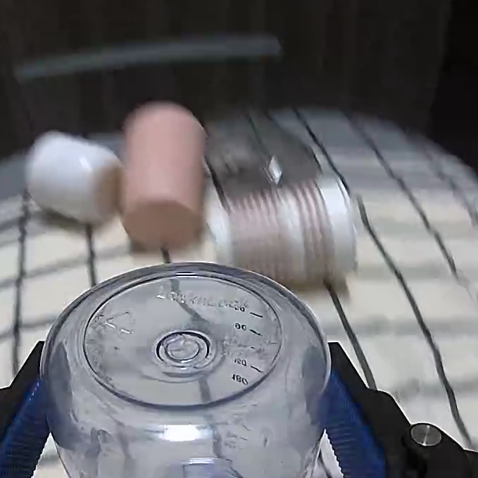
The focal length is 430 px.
Let's figure out how wide the pink cup @ (162, 181) is.
A: 3.3 centimetres
B: 1.7 centimetres
C: 0.9 centimetres
D: 6.2 centimetres
D

What's the depth to the pink cup @ (162, 181)?
A: 8.4 centimetres
B: 13.1 centimetres
C: 20.3 centimetres
D: 31.6 centimetres
D

Between the plaid cloth and the white cup @ (72, 175), which is at greater depth?
A: the plaid cloth
B: the white cup
B

For the log: distance between the plaid cloth @ (444, 318) and the white cup @ (72, 175)?
A: 31.0 centimetres
B: 7.8 centimetres
C: 15.5 centimetres
A

